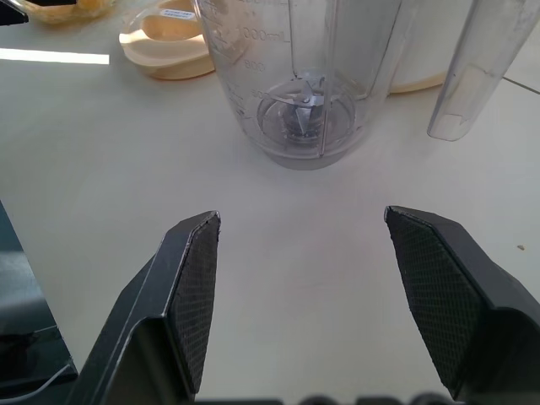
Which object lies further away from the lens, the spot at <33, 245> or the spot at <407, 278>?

spot at <33, 245>

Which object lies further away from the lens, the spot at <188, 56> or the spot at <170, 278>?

spot at <188, 56>

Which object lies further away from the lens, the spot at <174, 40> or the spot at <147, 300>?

spot at <174, 40>

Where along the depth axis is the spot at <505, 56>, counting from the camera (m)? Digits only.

0.141

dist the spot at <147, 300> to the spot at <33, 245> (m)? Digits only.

0.220

